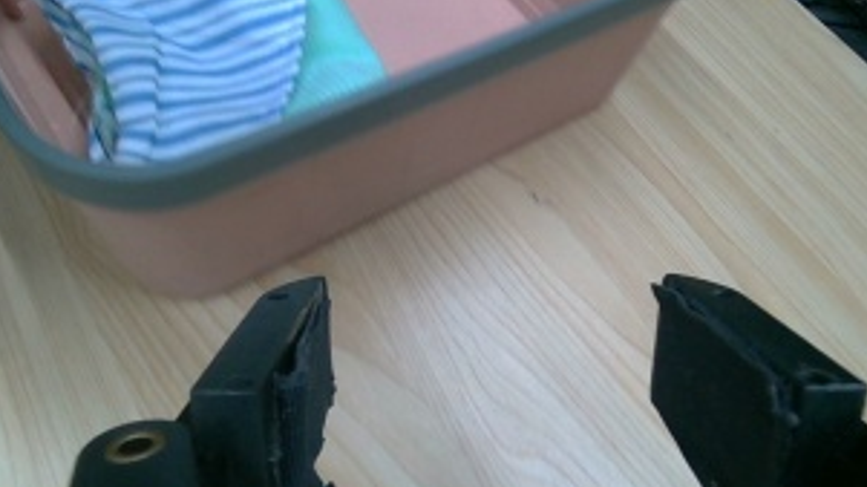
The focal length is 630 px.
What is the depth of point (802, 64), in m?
0.363
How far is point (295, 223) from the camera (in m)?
0.222
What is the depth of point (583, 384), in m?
0.245
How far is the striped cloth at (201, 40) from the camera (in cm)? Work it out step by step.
Real size ~ 8.8 cm
Edge pixels: (81, 66), (304, 18)
Apparent size = sqrt((304 - 81)**2 + (66 - 18)**2) = 228 px
Depth = focal length * real size / apparent size = 630 * 8.8 / 228 = 24.3 cm
